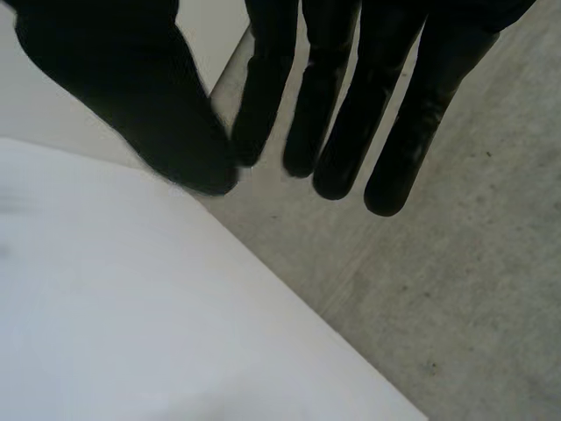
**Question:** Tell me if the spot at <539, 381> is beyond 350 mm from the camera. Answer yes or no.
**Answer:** Yes.

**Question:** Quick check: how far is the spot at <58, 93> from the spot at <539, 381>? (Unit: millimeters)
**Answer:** 968 mm.

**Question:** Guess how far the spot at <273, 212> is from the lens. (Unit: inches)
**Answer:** 31.1 in.

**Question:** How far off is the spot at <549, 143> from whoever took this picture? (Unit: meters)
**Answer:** 0.541 m.

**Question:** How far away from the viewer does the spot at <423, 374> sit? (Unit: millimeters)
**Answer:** 595 mm.

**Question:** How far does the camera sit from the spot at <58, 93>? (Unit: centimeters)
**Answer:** 67.0 cm.

